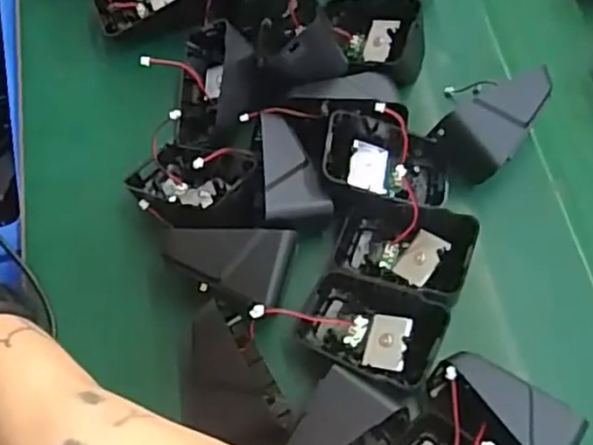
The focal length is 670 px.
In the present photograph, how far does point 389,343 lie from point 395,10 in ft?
0.649

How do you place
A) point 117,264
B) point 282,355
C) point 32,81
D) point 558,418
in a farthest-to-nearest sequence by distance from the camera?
point 32,81 > point 117,264 > point 282,355 > point 558,418

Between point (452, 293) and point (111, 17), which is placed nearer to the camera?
point (452, 293)

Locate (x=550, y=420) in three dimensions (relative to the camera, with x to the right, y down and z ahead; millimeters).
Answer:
(110, 86, 290)

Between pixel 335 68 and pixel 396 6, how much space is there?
5.9 centimetres

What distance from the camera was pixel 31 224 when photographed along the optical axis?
1.255 ft

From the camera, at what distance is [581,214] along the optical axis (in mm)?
379

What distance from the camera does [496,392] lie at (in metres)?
0.291

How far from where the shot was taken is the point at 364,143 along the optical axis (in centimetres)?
37.4

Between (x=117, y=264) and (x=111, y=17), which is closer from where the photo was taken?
(x=117, y=264)

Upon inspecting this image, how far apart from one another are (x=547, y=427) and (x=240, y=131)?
0.697 ft

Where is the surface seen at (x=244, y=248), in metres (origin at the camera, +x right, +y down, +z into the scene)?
(-0.025, 0.013, 0.323)

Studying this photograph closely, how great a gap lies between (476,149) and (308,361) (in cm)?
14.1

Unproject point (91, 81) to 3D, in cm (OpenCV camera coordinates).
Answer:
(-12.9, -8.8, 41.9)

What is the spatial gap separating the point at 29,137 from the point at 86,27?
0.086m

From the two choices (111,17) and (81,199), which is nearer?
(81,199)

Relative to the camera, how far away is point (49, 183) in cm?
38.8

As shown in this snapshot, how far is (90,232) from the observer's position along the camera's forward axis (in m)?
0.383

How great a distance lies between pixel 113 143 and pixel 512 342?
0.252 m

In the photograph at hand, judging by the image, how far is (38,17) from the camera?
0.442m

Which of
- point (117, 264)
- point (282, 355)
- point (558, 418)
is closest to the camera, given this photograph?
point (558, 418)

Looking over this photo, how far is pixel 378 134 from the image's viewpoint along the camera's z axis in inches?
14.50

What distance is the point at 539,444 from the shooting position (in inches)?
11.02
